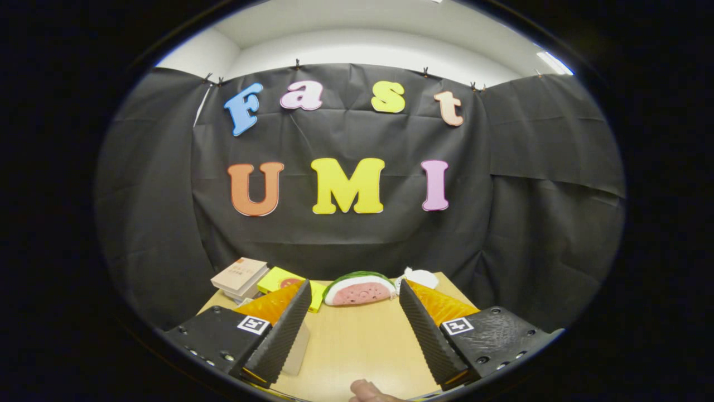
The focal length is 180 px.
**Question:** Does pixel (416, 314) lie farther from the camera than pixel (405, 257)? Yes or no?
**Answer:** No.

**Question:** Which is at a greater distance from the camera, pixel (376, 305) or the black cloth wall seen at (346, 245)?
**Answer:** The black cloth wall seen at (346, 245).

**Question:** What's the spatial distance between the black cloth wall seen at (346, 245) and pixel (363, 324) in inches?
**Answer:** Approximately 18.6in.

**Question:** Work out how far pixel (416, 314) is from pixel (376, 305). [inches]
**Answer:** Approximately 24.9in.

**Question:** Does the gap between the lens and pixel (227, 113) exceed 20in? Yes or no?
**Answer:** Yes.

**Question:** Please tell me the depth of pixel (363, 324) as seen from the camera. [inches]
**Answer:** Approximately 19.4in.

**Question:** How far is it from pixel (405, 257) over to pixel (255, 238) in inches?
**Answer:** Approximately 32.9in.

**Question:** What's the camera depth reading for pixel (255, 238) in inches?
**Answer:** Approximately 32.7in.

